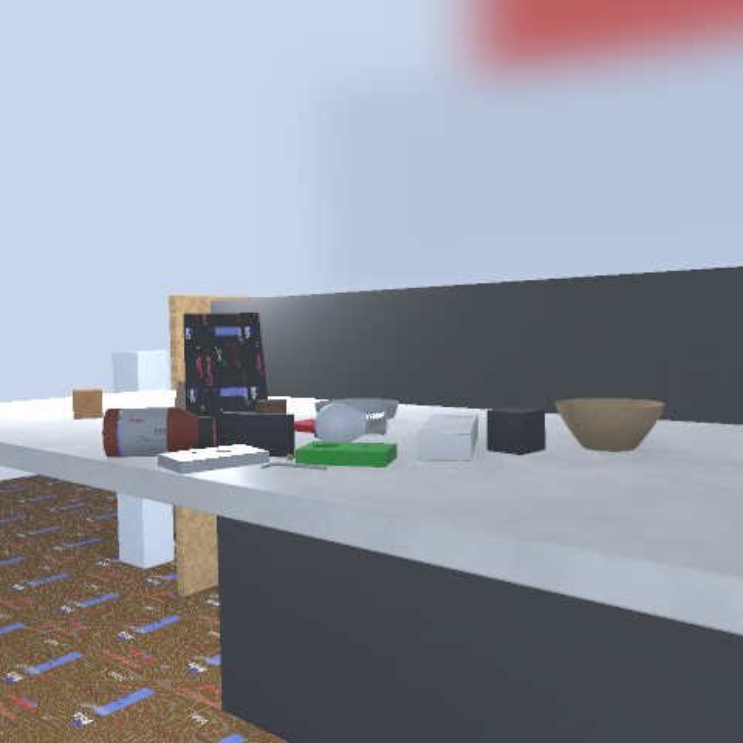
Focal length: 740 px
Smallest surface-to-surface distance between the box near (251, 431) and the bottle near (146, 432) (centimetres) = 1.0
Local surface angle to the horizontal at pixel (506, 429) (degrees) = 90
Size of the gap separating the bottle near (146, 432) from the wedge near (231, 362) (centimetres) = 1.8
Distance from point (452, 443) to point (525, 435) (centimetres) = 8.4
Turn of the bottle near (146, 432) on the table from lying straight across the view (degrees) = 6
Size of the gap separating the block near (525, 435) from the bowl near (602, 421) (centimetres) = 1.8
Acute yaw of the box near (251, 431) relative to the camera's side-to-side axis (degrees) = 20
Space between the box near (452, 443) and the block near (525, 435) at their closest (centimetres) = 1.3
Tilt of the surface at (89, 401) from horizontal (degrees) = 90
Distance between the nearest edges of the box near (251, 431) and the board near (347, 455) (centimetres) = 1.7
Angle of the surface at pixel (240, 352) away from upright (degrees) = 23
